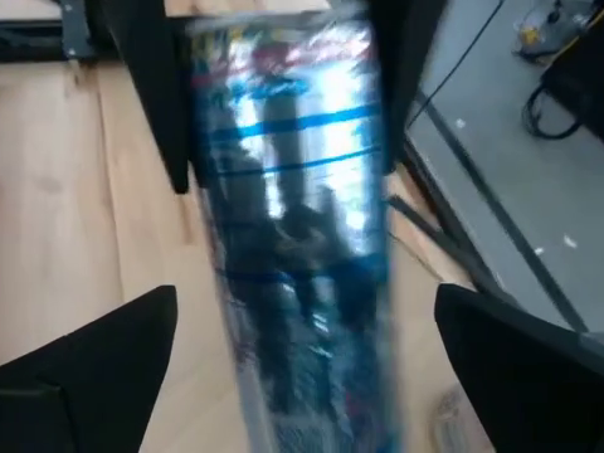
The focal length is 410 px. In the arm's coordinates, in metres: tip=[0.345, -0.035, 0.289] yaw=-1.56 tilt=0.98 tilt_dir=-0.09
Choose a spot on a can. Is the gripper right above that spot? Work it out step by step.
Can: pixel (295, 239)
Where the gripper would land: (311, 298)
Offset right in the picture ≈ -0.008 m
Offset up in the picture ≈ 0.006 m
Picture right, in the arm's axes = (cos(yaw), sin(yaw)) = (cos(-1.56), sin(-1.56)) = (0.011, -1.000)
Picture up, in the arm's axes = (-sin(yaw), cos(yaw)) = (1.000, 0.011)
Move = offset right · picture right + offset up · picture up = -0.008 · (0.011, -1.000) + 0.006 · (1.000, 0.011) = (0.006, 0.008) m
Goal = tip + move = (0.345, -0.035) + (0.006, 0.008) = (0.351, -0.027) m
Distance to move = √(0.006² + 0.008²) = 0.010 m
Lined up (within 0.02 m)? 0.010 < 0.02, so yes
